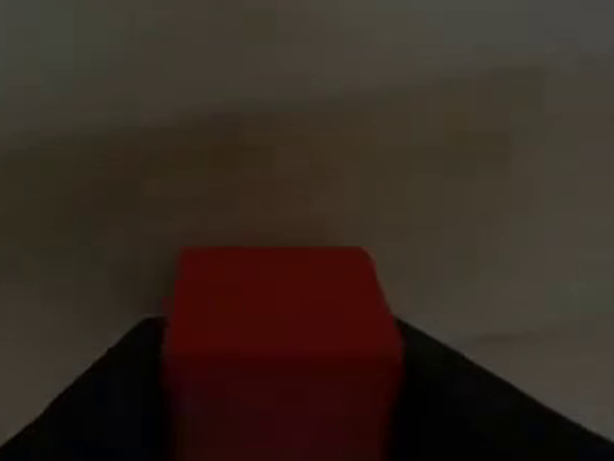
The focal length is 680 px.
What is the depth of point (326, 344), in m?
0.09
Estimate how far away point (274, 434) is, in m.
0.09
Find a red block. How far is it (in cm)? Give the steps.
Location: (282, 388)
Edges: (171, 393), (394, 393)
Apparent span = 394 - 171 = 223 px
Actual span ≈ 2.8 cm
Depth = focal length * actual span / apparent span = 680 * 2.8 / 223 = 8.5 cm
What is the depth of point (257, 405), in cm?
8.8
